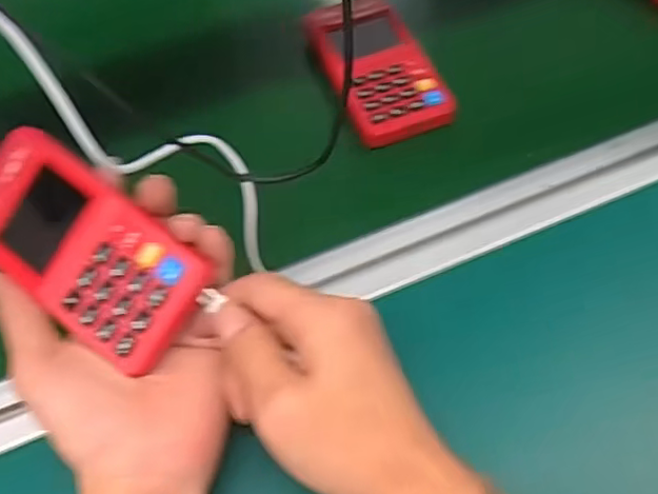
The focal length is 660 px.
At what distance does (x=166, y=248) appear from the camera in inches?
12.59

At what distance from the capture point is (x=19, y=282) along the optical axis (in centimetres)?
33.4

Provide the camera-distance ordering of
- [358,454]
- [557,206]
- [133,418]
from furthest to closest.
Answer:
[557,206] → [133,418] → [358,454]

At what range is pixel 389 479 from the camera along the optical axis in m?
0.271

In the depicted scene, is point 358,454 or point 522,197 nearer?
point 358,454

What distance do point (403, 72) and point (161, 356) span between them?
0.875 feet

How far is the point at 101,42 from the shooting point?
1.923ft

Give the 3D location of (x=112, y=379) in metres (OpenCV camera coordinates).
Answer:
(-0.105, 0.064, 0.319)

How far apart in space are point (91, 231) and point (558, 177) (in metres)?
0.297

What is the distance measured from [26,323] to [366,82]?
0.274 metres

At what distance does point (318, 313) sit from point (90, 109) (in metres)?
0.403

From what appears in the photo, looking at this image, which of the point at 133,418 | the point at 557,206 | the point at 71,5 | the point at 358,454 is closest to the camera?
the point at 358,454

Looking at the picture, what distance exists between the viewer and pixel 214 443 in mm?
321

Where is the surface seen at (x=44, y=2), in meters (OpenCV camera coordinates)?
(-0.246, -0.212, 0.562)

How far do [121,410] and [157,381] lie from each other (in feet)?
0.072

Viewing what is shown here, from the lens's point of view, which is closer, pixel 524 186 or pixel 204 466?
pixel 204 466

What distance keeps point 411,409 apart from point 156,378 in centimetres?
12.6

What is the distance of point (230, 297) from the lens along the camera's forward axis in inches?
12.84

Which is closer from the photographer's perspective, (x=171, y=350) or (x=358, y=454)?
(x=358, y=454)

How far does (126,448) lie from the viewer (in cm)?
30.4

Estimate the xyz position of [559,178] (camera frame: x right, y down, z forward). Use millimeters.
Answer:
(154, -46, 437)

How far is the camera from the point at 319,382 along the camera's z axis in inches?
10.96

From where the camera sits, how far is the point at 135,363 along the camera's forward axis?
1.056ft
